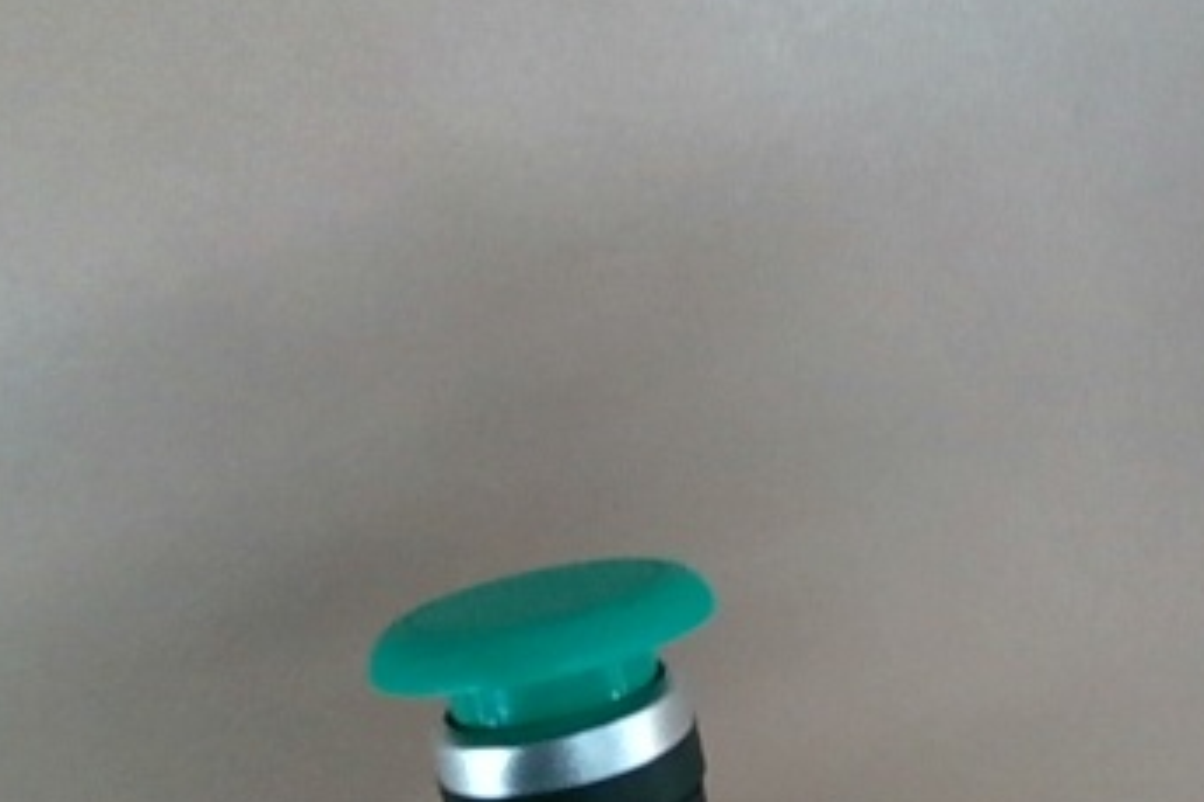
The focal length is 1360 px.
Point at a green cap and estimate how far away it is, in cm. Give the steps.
Position in the image: (537, 653)
Endpoints: (378, 689), (709, 615)
Apparent span = sqrt((709 - 378)^2 + (689 - 615)^2) = 339 px
True span ≈ 3.7 cm
Distance = focal length * true span / apparent span = 1360 * 3.7 / 339 = 14.8 cm
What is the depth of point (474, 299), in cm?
34.2
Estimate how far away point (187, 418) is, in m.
0.350
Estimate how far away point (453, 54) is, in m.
0.326
